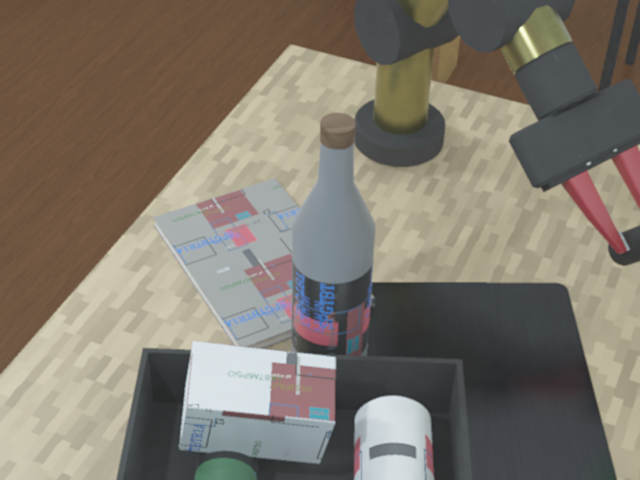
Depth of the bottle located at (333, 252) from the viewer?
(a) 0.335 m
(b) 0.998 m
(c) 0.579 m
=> (b) 0.998 m
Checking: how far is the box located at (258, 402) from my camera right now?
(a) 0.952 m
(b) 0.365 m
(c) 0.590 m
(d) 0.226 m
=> (a) 0.952 m
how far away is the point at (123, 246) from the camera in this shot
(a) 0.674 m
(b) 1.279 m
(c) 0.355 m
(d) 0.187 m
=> (b) 1.279 m
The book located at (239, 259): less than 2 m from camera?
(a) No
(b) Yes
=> (b) Yes
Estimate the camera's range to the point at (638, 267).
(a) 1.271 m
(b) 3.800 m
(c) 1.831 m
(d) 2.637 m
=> (a) 1.271 m
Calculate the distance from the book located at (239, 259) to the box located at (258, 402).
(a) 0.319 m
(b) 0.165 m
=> (a) 0.319 m
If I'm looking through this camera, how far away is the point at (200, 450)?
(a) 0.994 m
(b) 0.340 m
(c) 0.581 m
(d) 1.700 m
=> (a) 0.994 m
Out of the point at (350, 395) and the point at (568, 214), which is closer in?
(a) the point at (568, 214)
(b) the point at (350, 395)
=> (b) the point at (350, 395)
